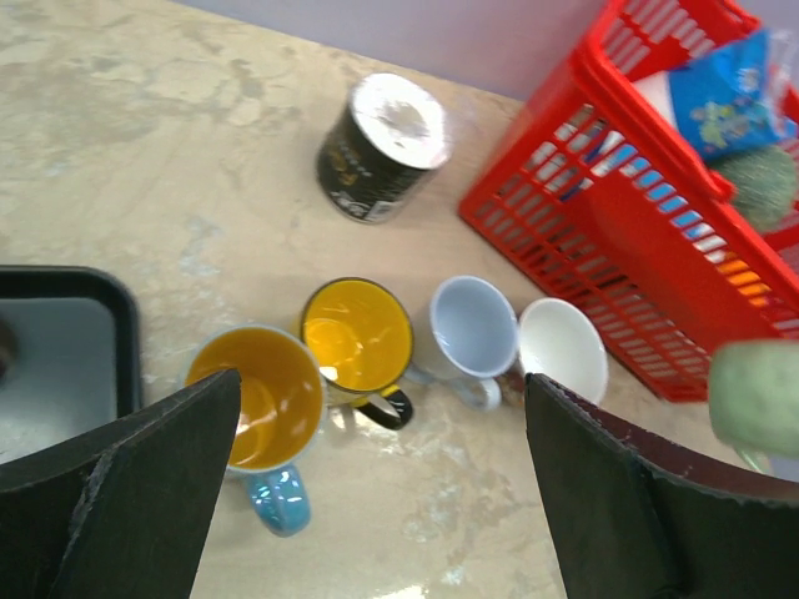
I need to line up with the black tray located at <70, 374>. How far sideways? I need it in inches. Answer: 8.8 inches left
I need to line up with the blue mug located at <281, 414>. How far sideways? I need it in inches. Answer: 3.4 inches left
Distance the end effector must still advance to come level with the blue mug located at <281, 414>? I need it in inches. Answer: 4.0 inches
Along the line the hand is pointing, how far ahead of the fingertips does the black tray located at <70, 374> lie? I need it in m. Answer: 0.105 metres
